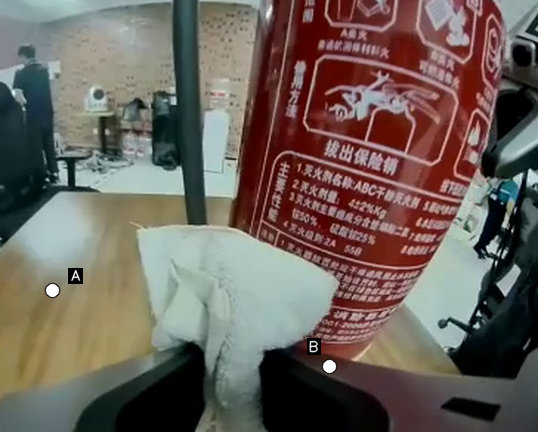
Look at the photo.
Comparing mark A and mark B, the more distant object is mark A.
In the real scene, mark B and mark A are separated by 28 centimetres, point to point.
